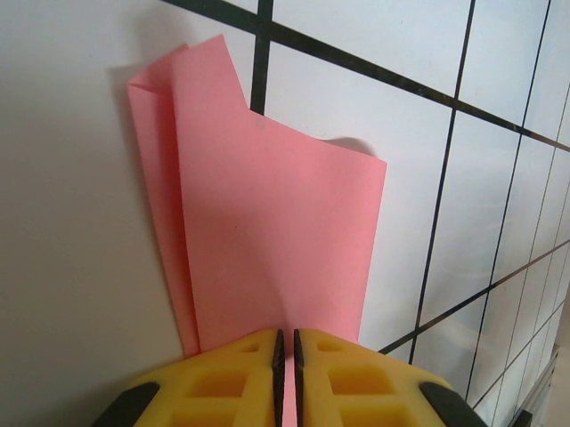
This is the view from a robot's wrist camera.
<question>What distance separates the surface at column 375, row 341 from the surface at column 495, row 303? No need to be exact.</question>
<answer>The surface at column 375, row 341 and the surface at column 495, row 303 are 160 millimeters apart.</answer>
<question>Pick the nearer of the surface at column 422, row 64 and the surface at column 521, row 409.</question>
<answer>Out of the surface at column 422, row 64 and the surface at column 521, row 409, closest to the camera is the surface at column 422, row 64.</answer>
<question>depth from camera for the surface at column 354, row 146
No need to be exact.</question>
<answer>The camera sees the surface at column 354, row 146 at a depth of 101 millimeters.</answer>
<question>Say the depth of the surface at column 480, row 69. No need to be exact.</question>
<answer>From the lens, the surface at column 480, row 69 is about 151 millimeters away.</answer>
<question>Quick check: how far is the surface at column 480, row 69 from the surface at column 354, row 146? No need to be exact.</question>
<answer>The actual distance between the surface at column 480, row 69 and the surface at column 354, row 146 is close to 92 millimeters.</answer>
<question>How far away does the surface at column 282, row 52 sit from the point where this was shot? No need to be exact.</question>
<answer>The surface at column 282, row 52 appears at a camera distance of 78 millimeters.</answer>
<question>How much distance lies between the surface at column 521, row 409 and the surface at column 282, row 52, point to point? No need to be exact.</question>
<answer>As the crow flies, the surface at column 521, row 409 to the surface at column 282, row 52 is 531 millimeters.</answer>
